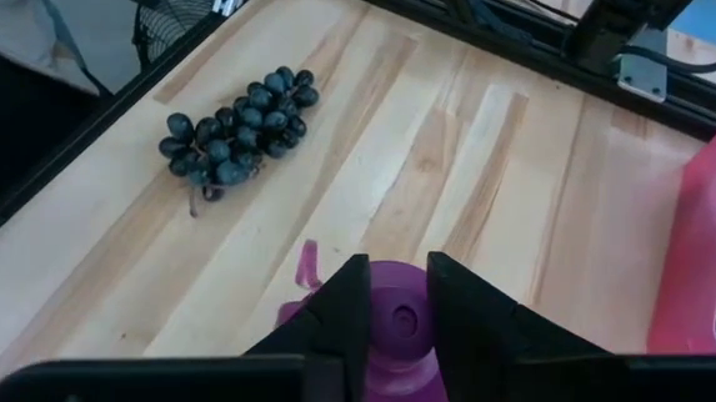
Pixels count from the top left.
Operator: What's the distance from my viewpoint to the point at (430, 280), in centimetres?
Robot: 9.9 centimetres.
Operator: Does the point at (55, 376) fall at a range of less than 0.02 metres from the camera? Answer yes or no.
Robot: No.
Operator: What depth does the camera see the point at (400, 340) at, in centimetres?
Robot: 9.2 centimetres.
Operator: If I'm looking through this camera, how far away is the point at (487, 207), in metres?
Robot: 0.345 metres.
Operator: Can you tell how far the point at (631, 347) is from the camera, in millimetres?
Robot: 297 millimetres.
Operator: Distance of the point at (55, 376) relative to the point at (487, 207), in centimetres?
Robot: 33.9 centimetres.
